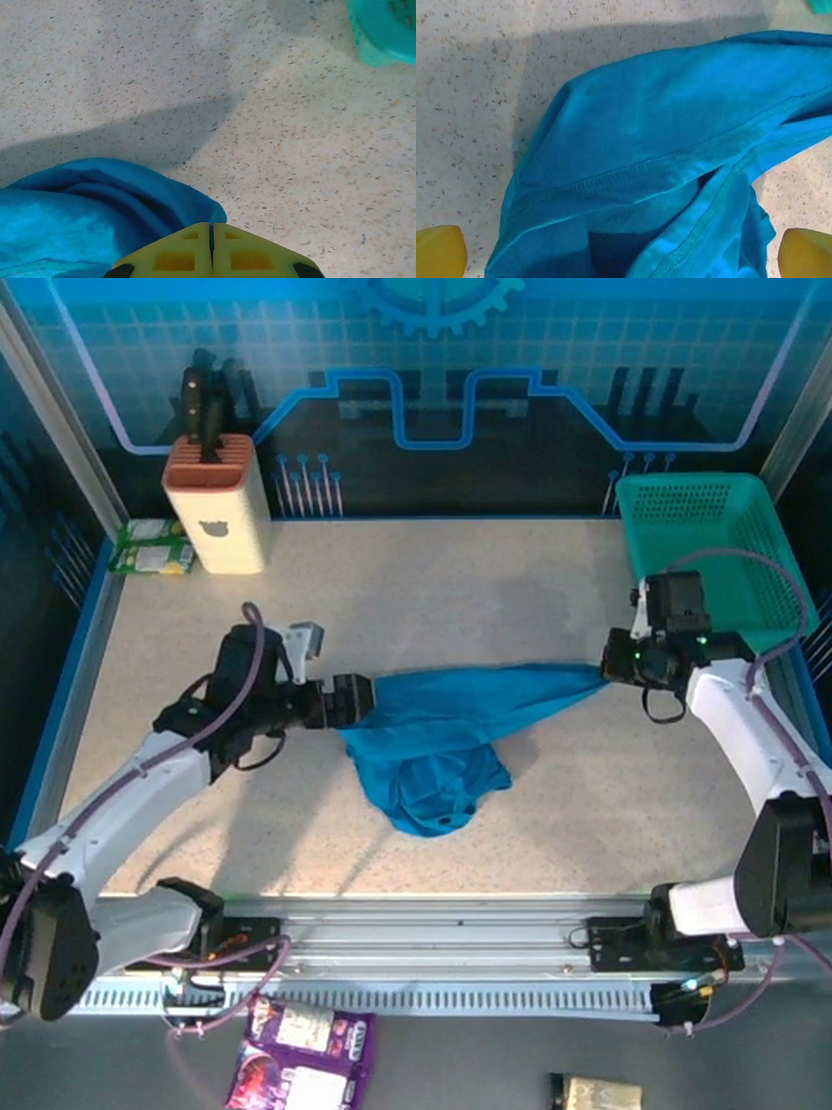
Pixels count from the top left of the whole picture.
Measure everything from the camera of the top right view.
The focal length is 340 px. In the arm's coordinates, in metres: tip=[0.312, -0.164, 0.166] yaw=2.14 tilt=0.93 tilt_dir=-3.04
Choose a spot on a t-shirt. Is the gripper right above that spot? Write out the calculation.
T-shirt: at (686, 174)
Going straight down, the gripper lands at: (528, 240)
Gap right in the image ≈ 0.087 m
Gap up in the image ≈ 0.038 m
Image right, in the arm's axes = (cos(yaw), sin(yaw)) = (cos(2.14), sin(2.14)) = (-0.539, 0.842)
Image up, in the arm's axes = (-sin(yaw), cos(yaw)) = (-0.842, -0.539)
Move = gap right * image right + gap up * image up = 0.087 * (-0.539, 0.842) + 0.038 * (-0.842, -0.539) = (-0.079, 0.053) m
Target = tip + move = (0.312, -0.164) + (-0.079, 0.053) = (0.233, -0.111) m
Distance to move = sqrt((-0.079)^2 + 0.053^2) = 0.095 m
Lined up (within 0.02 m)? 0.095 >= 0.02, so no
